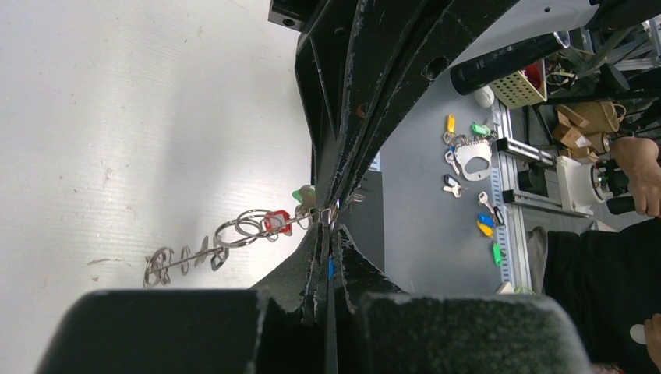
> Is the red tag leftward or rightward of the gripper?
Left.
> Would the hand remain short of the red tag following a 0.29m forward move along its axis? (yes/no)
No.
